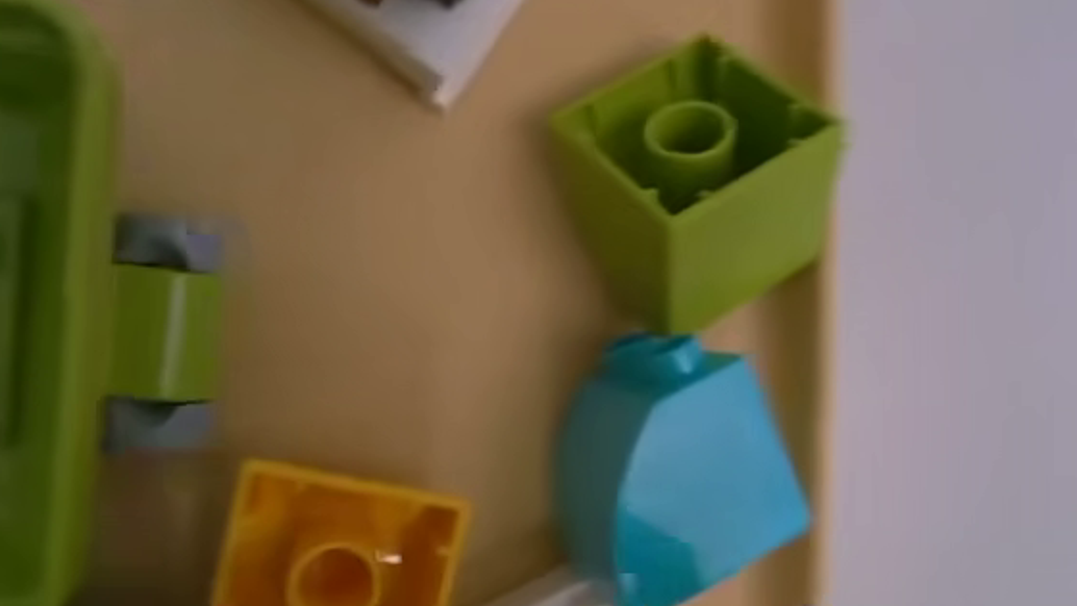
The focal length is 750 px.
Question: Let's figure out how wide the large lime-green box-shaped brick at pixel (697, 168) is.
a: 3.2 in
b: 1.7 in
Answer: b: 1.7 in

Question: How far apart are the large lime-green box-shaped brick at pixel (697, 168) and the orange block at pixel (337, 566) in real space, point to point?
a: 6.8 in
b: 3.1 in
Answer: b: 3.1 in

